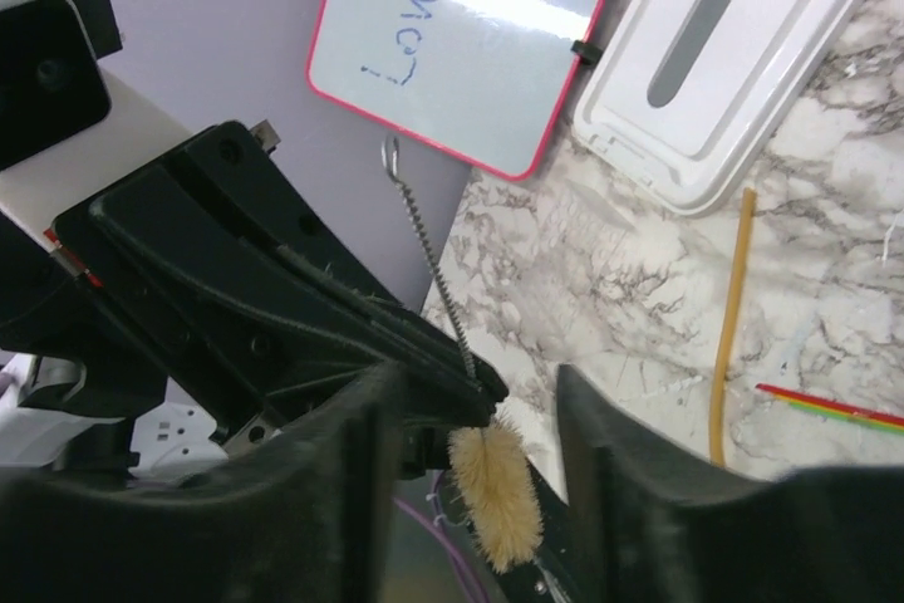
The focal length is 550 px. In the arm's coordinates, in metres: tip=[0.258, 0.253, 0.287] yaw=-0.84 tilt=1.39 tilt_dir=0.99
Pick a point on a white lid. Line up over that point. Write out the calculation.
White lid: pixel (707, 65)
Where the gripper would land: (898, 441)
Offset right in the picture ≈ -0.050 m
Offset up in the picture ≈ 0.290 m
Picture right, in the arm's axes = (cos(yaw), sin(yaw)) = (cos(-0.84), sin(-0.84)) = (0.667, -0.745)
Picture up, in the arm's axes = (-sin(yaw), cos(yaw)) = (0.745, 0.667)
Move = offset right × picture right + offset up × picture up = -0.050 × (0.667, -0.745) + 0.290 × (0.745, 0.667) = (0.183, 0.231) m
New position = tip + move = (0.258, 0.253) + (0.183, 0.231) = (0.441, 0.484) m
Length of the move = √(0.183² + 0.231²) = 0.295 m
Already lined up (within 0.02 m)? 0.295 ≥ 0.02, so no
